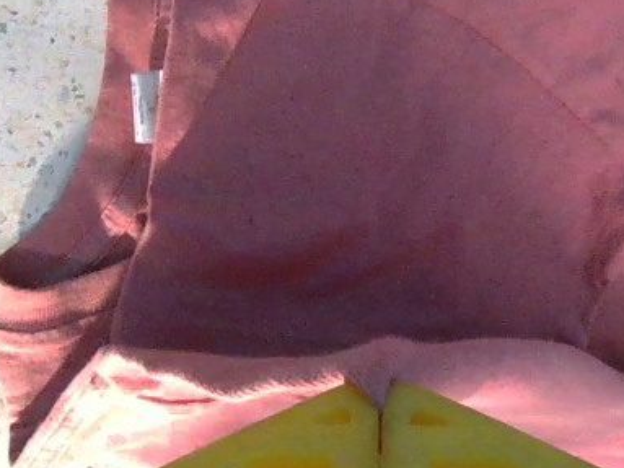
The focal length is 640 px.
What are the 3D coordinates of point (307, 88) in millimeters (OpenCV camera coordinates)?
(-2, -57, 249)

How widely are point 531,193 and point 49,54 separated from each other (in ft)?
0.661

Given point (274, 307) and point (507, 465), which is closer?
point (507, 465)

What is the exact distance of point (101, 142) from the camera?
0.246 meters

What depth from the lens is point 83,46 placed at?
9.45 inches

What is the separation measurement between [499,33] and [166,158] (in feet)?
0.471

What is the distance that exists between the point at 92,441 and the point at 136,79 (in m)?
0.139

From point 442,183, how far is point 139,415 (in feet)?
0.478

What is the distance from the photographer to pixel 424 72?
9.96 inches

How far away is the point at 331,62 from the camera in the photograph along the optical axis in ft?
0.813

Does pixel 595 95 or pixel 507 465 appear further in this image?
pixel 595 95

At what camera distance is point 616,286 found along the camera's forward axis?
0.934 ft

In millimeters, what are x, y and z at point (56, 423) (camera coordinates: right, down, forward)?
(-95, 70, 251)

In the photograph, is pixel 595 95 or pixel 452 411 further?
pixel 595 95

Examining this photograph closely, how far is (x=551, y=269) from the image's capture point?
0.911 ft

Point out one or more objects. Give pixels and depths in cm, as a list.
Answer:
- collar (137, 105): 24.1 cm

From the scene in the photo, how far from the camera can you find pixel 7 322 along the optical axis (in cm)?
24.4

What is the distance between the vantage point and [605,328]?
0.287 meters
